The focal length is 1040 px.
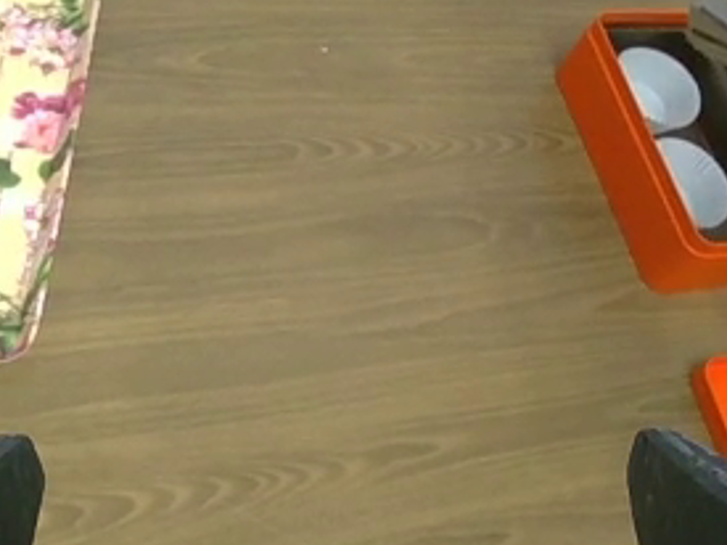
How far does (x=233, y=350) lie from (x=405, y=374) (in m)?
0.102

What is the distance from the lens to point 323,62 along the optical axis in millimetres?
712

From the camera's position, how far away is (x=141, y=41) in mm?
669

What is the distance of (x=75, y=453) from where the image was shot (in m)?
0.517

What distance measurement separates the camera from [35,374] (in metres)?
0.531

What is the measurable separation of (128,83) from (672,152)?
0.371m

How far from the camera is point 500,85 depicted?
0.755 metres

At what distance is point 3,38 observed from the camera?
63.1 cm

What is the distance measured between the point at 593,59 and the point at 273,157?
0.244m

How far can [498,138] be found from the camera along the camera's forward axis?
2.385ft

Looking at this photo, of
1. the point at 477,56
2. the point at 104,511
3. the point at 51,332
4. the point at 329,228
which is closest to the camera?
the point at 104,511

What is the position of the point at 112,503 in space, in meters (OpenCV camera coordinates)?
(-0.126, 0.116, 0.509)

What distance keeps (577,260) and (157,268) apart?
28.0 centimetres

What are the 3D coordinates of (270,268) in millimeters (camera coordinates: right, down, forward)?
(-55, -2, 612)

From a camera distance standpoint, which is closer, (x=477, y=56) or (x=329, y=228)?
(x=329, y=228)

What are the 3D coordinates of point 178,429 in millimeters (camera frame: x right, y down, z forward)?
(-98, 83, 540)

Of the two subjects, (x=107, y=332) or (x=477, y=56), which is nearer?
(x=107, y=332)

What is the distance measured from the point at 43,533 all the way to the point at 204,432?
9.8cm

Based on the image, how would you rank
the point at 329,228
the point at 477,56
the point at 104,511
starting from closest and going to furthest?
the point at 104,511
the point at 329,228
the point at 477,56

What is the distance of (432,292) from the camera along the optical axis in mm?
641

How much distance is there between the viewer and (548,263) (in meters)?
0.682

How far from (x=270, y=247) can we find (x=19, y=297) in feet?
0.491
